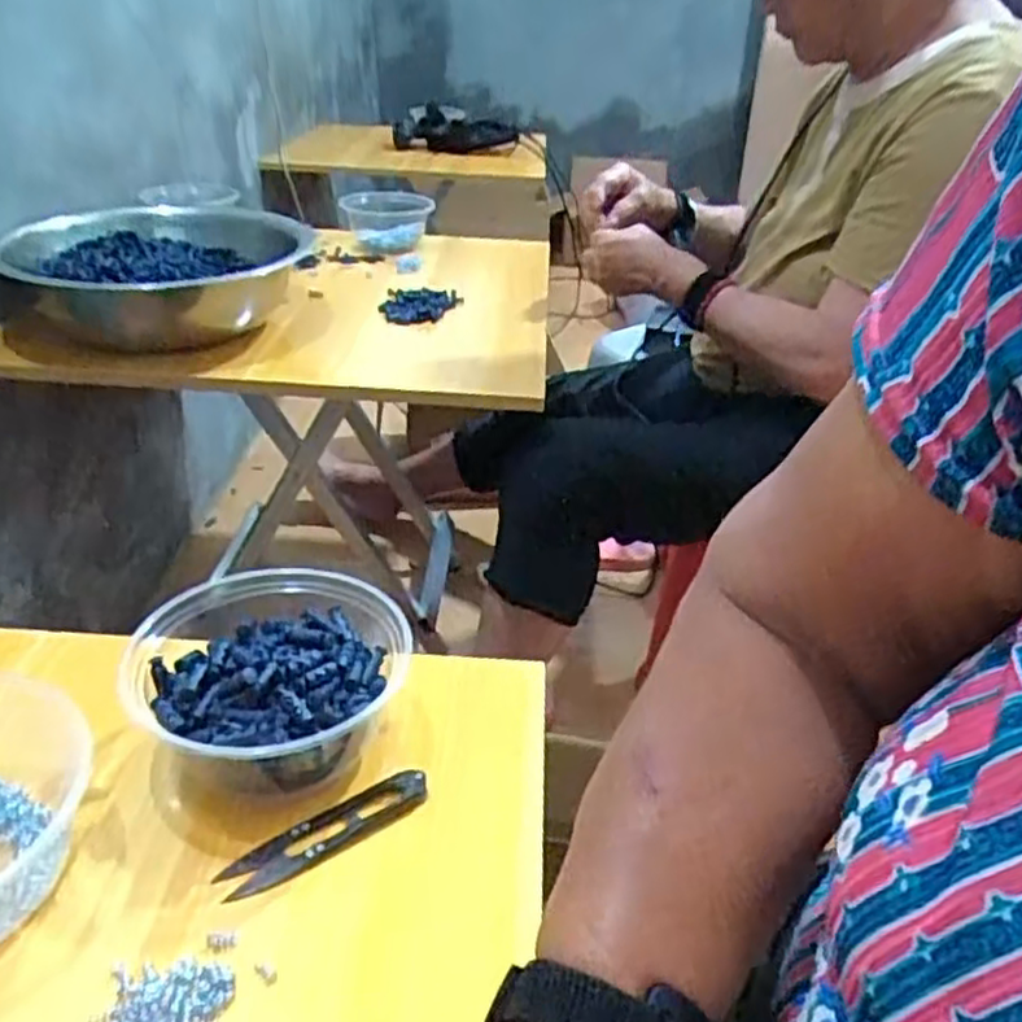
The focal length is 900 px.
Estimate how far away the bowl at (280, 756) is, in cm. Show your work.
Edge pixels: (118, 672), (406, 672)
Physical size ≈ 14.4 cm
Apparent size = 406 - 118 = 288 px
Distance from the camera = focal length × physical size / apparent size = 900 × 14.4 / 288 = 45.0 cm
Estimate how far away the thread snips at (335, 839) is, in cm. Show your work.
Edge pixels: (214, 884), (424, 771)
Physical size ≈ 11.1 cm
Apparent size = √((424 - 214)² + (884 - 771)²) = 238 px
Distance from the camera = focal length × physical size / apparent size = 900 × 11.1 / 238 = 42.0 cm
